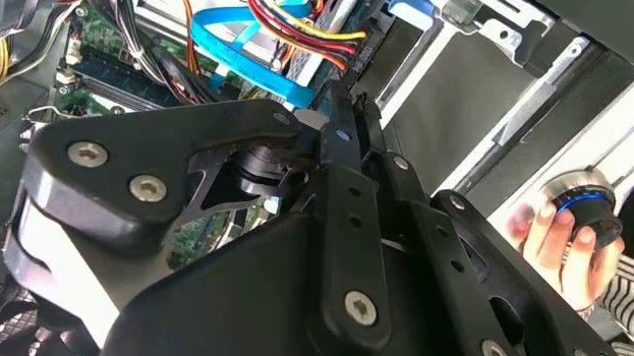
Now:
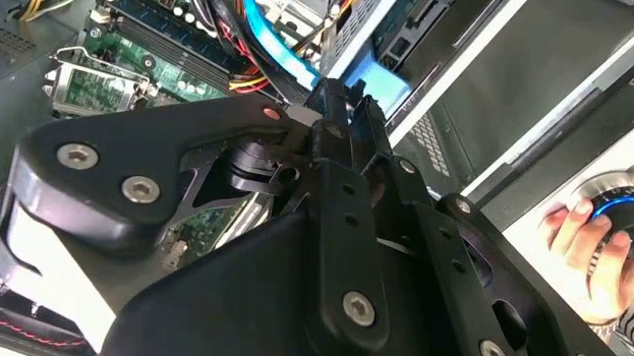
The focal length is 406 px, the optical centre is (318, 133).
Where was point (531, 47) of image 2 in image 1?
[462, 83]
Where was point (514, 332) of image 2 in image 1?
on the gripper
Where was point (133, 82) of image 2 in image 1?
hidden
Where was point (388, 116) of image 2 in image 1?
hidden
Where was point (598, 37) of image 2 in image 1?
[508, 84]
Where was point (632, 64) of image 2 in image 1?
[522, 123]
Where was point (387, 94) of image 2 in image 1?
hidden
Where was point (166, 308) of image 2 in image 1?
on the gripper
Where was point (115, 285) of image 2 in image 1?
on the gripper
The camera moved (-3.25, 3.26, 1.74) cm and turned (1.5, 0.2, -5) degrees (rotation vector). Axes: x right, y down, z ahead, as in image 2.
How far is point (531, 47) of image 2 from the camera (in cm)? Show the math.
Match in image 1: (462, 83)
Lens distortion: small
Without the rotation = (462, 83) rotated by (-1.5, -0.2, 5) degrees = (463, 106)
Parallax in x = 463 - 531 = -68 px
Pixels from centre = 463 - 318 = 145 px
Depth = (focal length * move right - pixels from centre * move ahead) / parallax = (406 * (-3.25) - 145 * 1.74) / (-68) = (-1319.5 - 252.3) / (-68) = -1571.8 / (-68) = 23.1 cm
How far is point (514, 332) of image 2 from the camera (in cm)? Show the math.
Match in image 1: it moves with the camera, so can't triangulate
Estimated depth ≈ 9.2 cm
